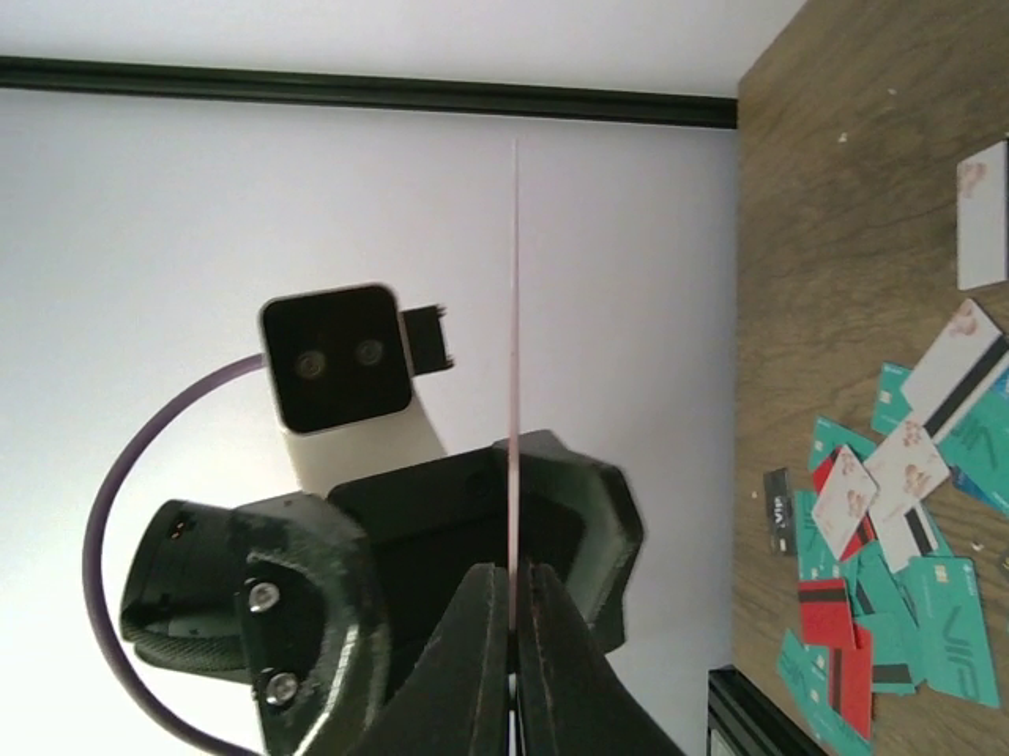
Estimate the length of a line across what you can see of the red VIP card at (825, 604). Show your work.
True size ≈ 5.7 cm
Opposite edges: (824, 579), (829, 647)
Apparent size = sqrt((829 - 824)^2 + (647 - 579)^2) = 68 px
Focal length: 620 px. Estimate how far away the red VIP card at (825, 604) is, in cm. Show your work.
Distance = focal length * true size / apparent size = 620 * 5.7 / 68 = 52.0 cm
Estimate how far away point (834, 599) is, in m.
0.522
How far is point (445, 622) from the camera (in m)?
0.072
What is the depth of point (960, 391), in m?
0.396
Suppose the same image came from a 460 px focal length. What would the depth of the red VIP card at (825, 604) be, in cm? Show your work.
Distance = focal length * true size / apparent size = 460 * 5.7 / 68 = 38.6 cm
